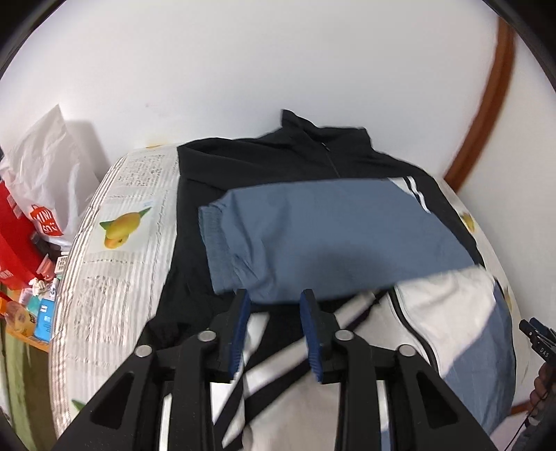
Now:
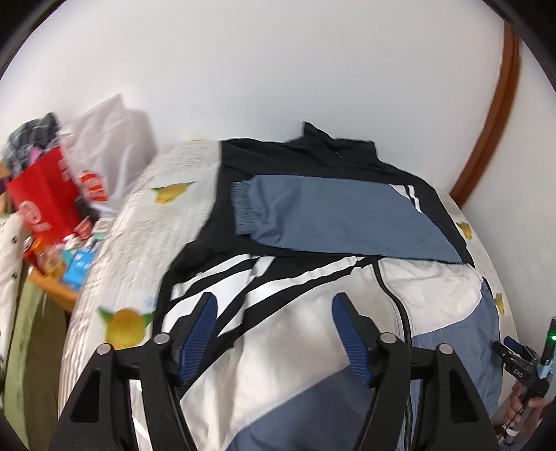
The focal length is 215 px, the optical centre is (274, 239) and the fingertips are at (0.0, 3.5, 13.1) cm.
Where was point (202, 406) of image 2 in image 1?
out of view
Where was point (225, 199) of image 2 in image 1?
[192, 232]
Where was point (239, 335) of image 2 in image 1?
[246, 428]
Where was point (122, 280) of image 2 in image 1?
[86, 364]
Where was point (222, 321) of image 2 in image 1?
[221, 430]
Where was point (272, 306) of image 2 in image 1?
[277, 388]
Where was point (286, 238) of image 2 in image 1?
[280, 282]
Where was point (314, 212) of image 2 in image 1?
[311, 235]
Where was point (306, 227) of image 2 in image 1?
[303, 259]
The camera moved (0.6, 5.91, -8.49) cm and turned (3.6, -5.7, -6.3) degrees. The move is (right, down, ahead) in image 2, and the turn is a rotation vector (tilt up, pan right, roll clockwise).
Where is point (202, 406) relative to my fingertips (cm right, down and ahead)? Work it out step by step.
In image 1: out of view, so can't triangulate
Depth ≈ 14.9 cm
Right of the camera ≈ -6.8 cm
Down from the camera ≈ 15.8 cm
Offset = (right, down, depth) - fingertips = (-6.8, 15.8, 14.9) - (0.0, 3.5, 13.1) = (-6.8, 12.3, 1.8) cm
Between the fingers? no
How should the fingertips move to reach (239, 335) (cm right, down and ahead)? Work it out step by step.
In image 1: (246, 428)
Lens distortion: too large to triangulate
Depth ≈ 19.2 cm
Right of the camera ≈ -3.4 cm
Down from the camera ≈ 9.4 cm
Offset = (right, down, depth) - fingertips = (-3.4, 9.4, 19.2) - (0.0, 3.5, 13.1) = (-3.4, 5.9, 6.1) cm
Between the fingers? no
